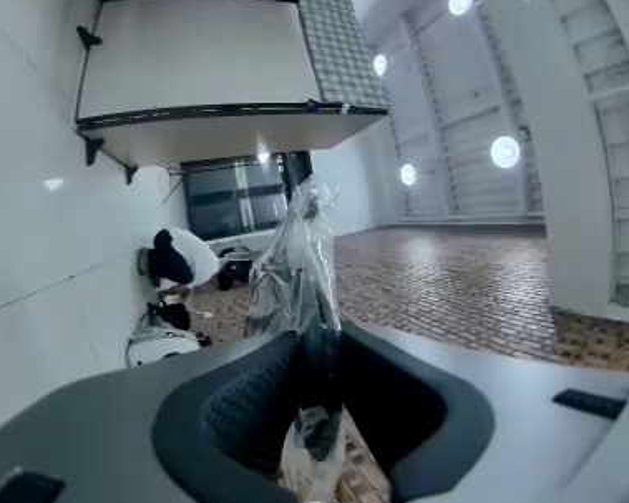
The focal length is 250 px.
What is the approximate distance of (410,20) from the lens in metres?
4.35

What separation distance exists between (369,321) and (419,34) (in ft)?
21.77

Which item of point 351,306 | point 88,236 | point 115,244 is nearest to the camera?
point 88,236

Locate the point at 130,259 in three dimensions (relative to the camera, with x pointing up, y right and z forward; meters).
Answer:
(-0.101, -1.273, 1.534)

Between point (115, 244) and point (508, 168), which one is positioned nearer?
point (115, 244)

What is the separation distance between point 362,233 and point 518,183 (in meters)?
3.63

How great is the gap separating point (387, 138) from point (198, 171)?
203.48 inches

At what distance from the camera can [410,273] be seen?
9.026ft

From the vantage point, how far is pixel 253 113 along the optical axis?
3.689 feet

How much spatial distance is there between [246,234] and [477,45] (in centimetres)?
640.3

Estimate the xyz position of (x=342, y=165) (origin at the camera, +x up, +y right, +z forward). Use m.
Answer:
(2.223, 0.737, 6.162)

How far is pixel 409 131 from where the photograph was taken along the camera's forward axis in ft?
19.28

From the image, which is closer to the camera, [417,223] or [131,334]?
[131,334]

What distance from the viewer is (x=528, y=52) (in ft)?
3.21

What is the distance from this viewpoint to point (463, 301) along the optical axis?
182.0cm

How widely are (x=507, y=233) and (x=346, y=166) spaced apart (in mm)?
4106

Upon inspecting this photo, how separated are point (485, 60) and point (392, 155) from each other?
11.611 ft

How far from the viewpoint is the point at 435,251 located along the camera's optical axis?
337.1 centimetres

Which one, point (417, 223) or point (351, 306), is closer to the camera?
point (351, 306)

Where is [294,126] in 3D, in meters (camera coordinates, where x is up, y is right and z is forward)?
(0.770, -0.127, 1.422)

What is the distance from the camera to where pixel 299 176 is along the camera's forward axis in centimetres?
583.9

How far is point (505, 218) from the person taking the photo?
401.5 centimetres

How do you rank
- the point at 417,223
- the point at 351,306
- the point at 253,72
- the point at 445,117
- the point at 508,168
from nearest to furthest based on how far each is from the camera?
the point at 253,72
the point at 351,306
the point at 508,168
the point at 445,117
the point at 417,223
